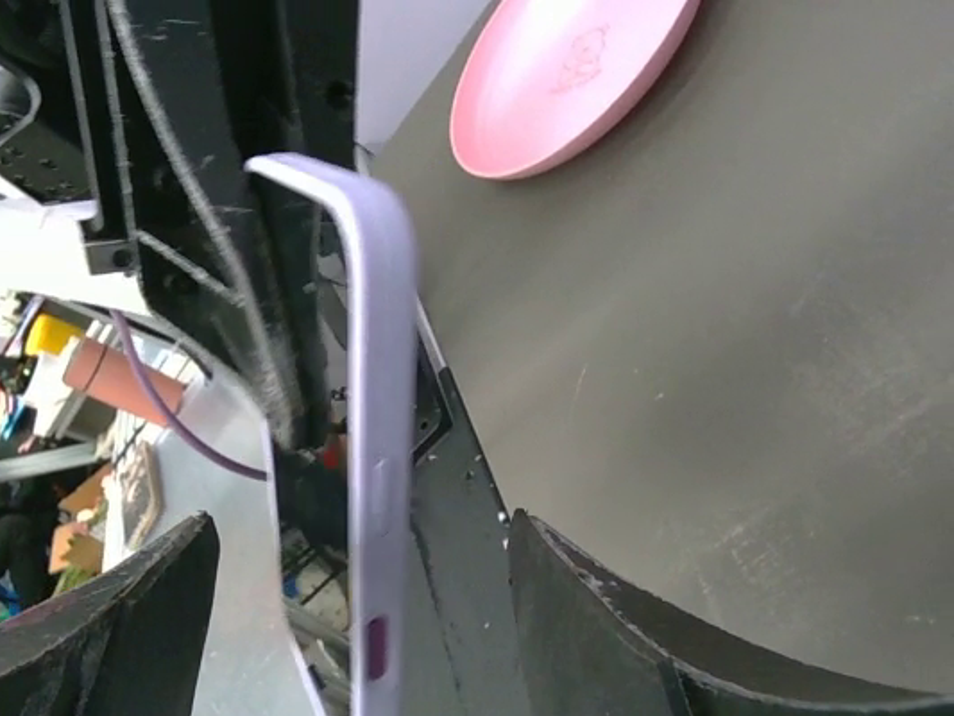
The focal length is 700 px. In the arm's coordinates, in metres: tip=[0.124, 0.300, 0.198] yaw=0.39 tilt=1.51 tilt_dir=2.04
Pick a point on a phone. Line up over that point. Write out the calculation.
Phone: pixel (335, 634)
Where the gripper would land: (767, 682)
Error right in the image ≈ -0.039 m
Error up in the image ≈ -0.008 m, ignoring height (the point only appears above the landing spot because of the viewpoint)
Image right, in the arm's axes = (cos(yaw), sin(yaw)) = (cos(0.39), sin(0.39)) = (0.925, 0.380)
Image up, in the arm's axes = (-sin(yaw), cos(yaw)) = (-0.380, 0.925)
Move = error right × image right + error up × image up = -0.039 × (0.925, 0.380) + (-0.008) × (-0.380, 0.925) = (-0.033, -0.022) m
Goal = tip + move = (0.124, 0.300) + (-0.033, -0.022) = (0.091, 0.278) m
Length of the move = √((-0.033)² + (-0.022)²) = 0.040 m
Lined up to begin with (within 0.02 m)? 0.040 ≥ 0.02, so no
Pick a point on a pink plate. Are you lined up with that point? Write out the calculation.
Pink plate: pixel (557, 70)
Where the gripper would land: (767, 682)
Error right in the image ≈ -0.007 m
Error up in the image ≈ 0.400 m
Image right, in the arm's axes = (cos(yaw), sin(yaw)) = (cos(0.39), sin(0.39)) = (0.925, 0.380)
Image up, in the arm's axes = (-sin(yaw), cos(yaw)) = (-0.380, 0.925)
Move = error right × image right + error up × image up = -0.007 × (0.925, 0.380) + 0.400 × (-0.380, 0.925) = (-0.158, 0.367) m
Goal = tip + move = (0.124, 0.300) + (-0.158, 0.367) = (-0.034, 0.667) m
Length of the move = √((-0.158)² + 0.367²) = 0.400 m
Lined up (within 0.02 m)? 0.400 ≥ 0.02, so no
